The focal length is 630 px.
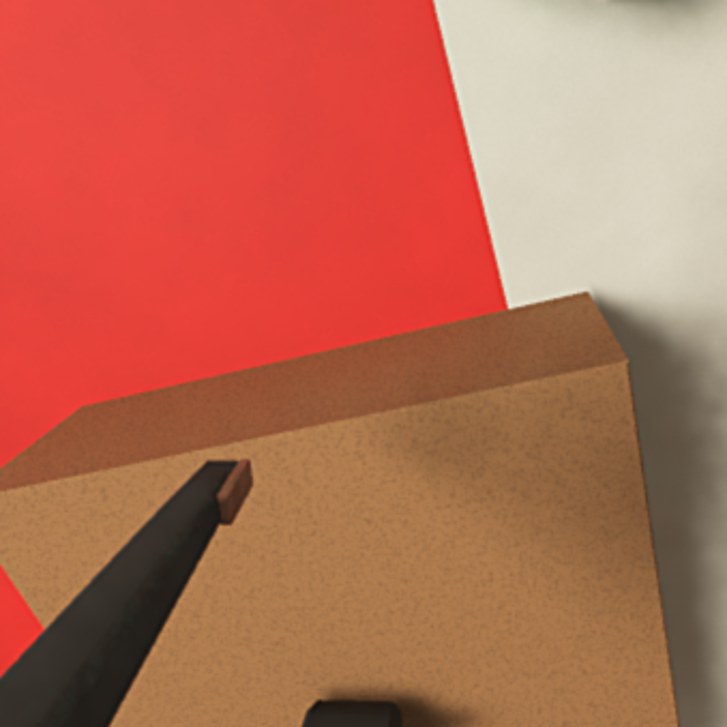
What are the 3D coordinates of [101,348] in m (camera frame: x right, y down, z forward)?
(-0.096, -0.005, 0.252)

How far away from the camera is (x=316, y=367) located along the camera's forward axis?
0.722 ft

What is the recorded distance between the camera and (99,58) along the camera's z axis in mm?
213

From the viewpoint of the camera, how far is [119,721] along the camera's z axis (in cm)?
23.1

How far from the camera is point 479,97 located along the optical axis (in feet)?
0.645

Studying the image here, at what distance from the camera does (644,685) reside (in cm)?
18.8

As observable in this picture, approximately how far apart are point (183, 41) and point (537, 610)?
0.669 feet

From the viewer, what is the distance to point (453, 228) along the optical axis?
212 millimetres

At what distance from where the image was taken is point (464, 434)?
6.52 inches

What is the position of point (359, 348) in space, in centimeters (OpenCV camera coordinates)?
(0.0, -0.5, 22.6)

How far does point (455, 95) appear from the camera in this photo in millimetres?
197

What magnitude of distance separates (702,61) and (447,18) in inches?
3.01
